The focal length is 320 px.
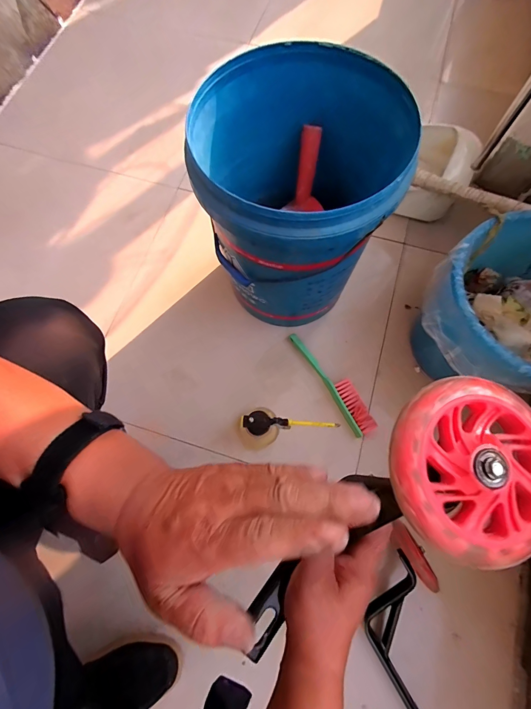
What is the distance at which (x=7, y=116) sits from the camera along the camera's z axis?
899 mm

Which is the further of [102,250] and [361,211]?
[102,250]

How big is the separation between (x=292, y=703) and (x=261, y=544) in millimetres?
170

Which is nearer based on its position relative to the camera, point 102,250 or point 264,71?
point 264,71

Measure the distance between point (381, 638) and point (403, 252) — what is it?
783 mm

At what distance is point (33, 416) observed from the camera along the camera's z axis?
0.763 ft

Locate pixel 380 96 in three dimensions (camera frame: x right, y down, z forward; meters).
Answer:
(0.169, -0.379, 0.471)

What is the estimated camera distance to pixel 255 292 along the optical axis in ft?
1.963

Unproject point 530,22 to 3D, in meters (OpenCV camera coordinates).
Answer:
(0.806, -1.008, 0.971)

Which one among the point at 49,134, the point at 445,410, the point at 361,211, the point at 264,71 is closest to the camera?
the point at 445,410

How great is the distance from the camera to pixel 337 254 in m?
0.462

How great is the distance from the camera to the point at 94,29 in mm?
1037

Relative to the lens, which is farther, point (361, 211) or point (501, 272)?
point (501, 272)

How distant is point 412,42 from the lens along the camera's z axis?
99.5 cm

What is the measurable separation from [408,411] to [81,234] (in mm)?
889

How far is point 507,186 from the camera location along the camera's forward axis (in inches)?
30.59

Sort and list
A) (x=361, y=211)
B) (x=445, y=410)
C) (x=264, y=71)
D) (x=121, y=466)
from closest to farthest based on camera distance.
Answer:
(x=445, y=410) < (x=121, y=466) < (x=361, y=211) < (x=264, y=71)

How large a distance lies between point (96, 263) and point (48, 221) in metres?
0.193

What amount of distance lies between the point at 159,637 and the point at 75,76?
4.852ft

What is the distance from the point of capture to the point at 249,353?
726mm

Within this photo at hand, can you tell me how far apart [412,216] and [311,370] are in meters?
0.471

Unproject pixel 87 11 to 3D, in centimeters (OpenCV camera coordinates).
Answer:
(-57.4, -110.1, 102.8)

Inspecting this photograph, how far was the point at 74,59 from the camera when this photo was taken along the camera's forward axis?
1.011m
